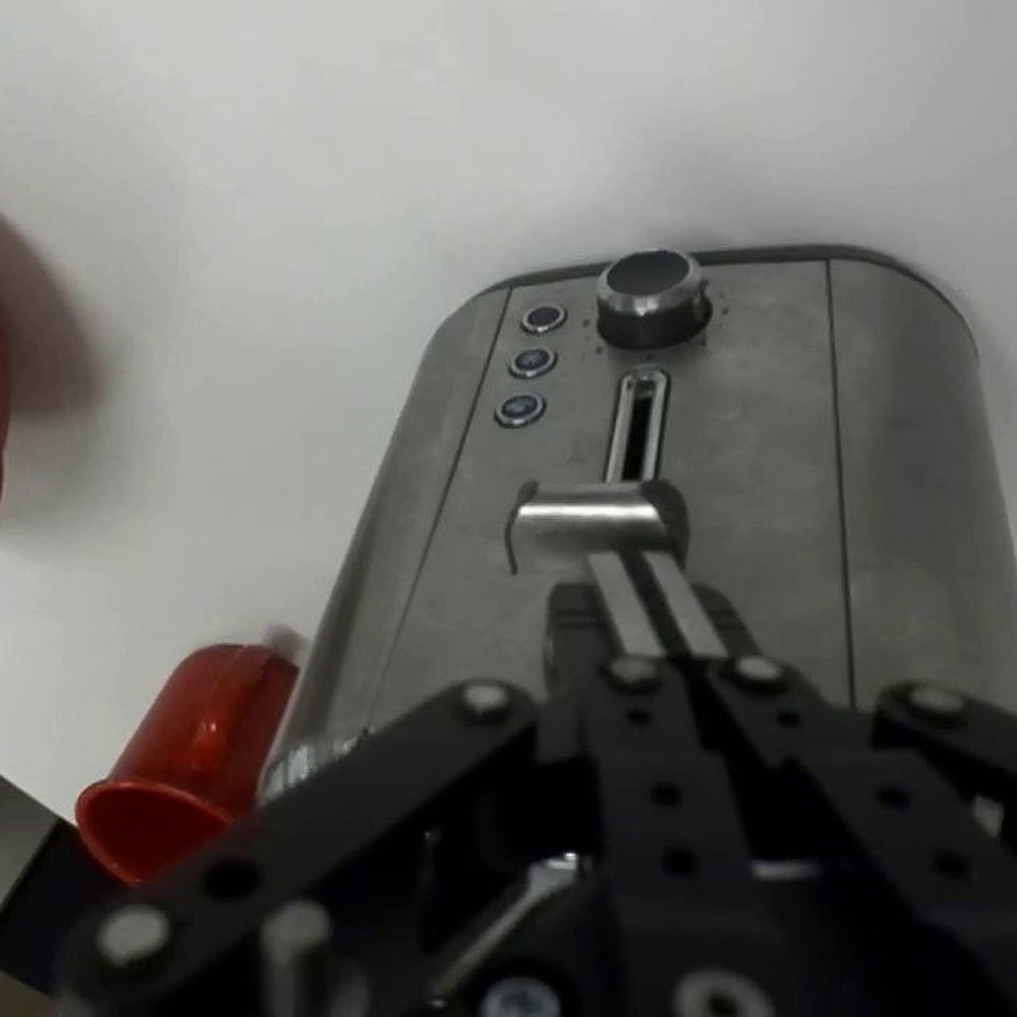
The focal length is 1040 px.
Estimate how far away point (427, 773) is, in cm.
10.8
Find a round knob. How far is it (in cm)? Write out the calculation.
Position in the image: (653, 288)
Edges: (598, 305), (705, 294)
Size in pixels = √((705 - 598)² + (305 - 294)²) = 108 px
True size ≈ 2.5 cm
Distance from the camera = focal length · true size / size in pixels = 1040 · 2.5 / 108 = 24.1 cm
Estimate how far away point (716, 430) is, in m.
0.23
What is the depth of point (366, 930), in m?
0.10
